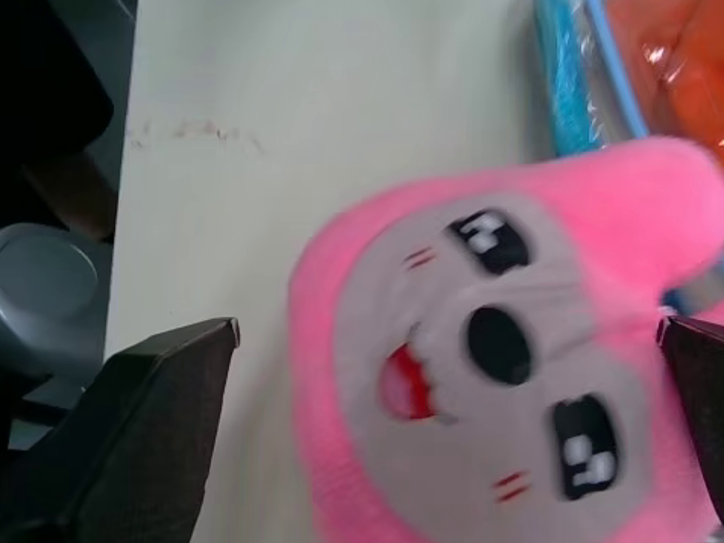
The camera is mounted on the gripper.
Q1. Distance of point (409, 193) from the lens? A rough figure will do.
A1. 12 centimeters.

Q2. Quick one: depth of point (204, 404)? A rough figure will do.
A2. 9 centimeters.

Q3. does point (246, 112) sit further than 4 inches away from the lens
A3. Yes.

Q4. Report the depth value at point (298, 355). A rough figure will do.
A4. 11 centimeters.

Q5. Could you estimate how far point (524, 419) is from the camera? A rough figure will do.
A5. 9 centimeters.

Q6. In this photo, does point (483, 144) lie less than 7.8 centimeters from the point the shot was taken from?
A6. No.

